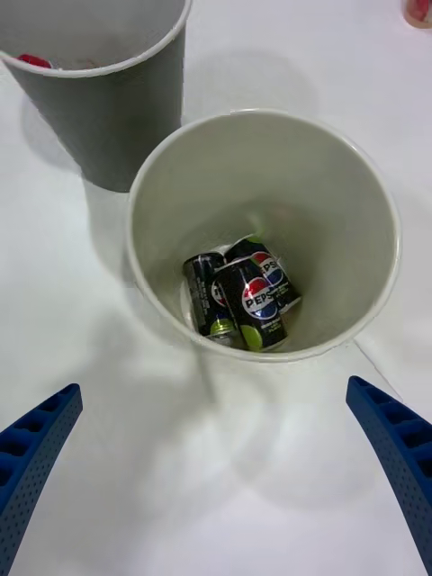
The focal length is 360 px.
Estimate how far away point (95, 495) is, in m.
0.408
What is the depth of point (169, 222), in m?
0.373
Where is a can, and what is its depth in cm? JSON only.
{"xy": [252, 302], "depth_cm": 38.4}
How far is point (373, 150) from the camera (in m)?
0.553
